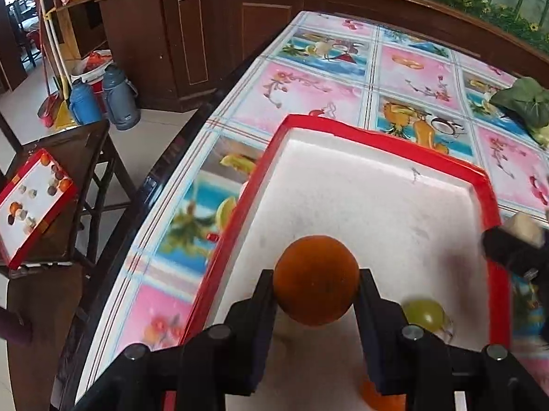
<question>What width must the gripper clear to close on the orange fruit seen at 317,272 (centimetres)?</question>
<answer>roughly 3 centimetres</answer>
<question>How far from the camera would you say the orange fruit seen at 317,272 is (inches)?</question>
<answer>roughly 4 inches</answer>
